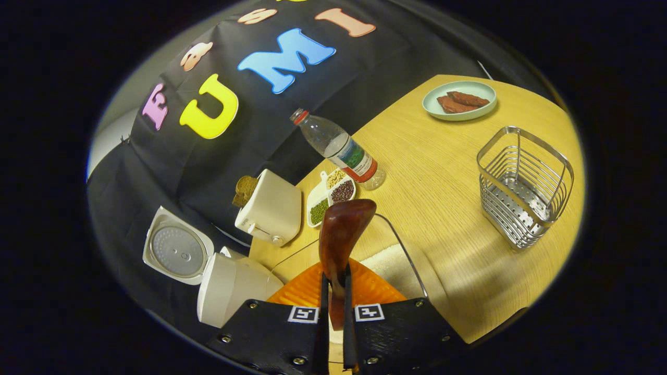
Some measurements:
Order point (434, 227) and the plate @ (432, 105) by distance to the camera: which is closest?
Point (434, 227).
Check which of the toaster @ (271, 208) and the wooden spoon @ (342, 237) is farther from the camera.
The toaster.
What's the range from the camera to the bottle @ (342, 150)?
27.3 cm.
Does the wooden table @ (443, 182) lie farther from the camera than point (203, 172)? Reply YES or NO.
NO.
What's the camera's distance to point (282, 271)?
37.2 cm.
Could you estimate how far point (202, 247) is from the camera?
37.2 cm.
